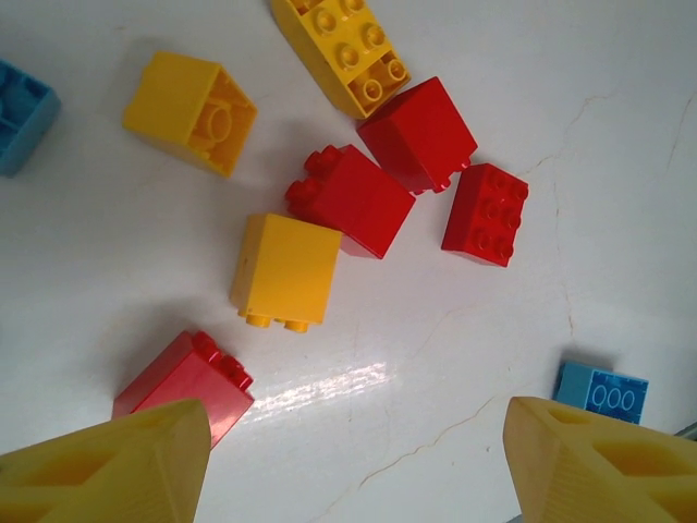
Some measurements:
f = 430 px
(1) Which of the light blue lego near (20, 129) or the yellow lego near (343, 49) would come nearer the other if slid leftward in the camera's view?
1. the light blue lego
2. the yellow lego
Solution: 2. the yellow lego
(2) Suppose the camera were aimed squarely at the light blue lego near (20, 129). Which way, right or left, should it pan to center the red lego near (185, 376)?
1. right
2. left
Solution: 1. right
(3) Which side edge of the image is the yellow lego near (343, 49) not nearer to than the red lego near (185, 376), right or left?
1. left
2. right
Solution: 1. left
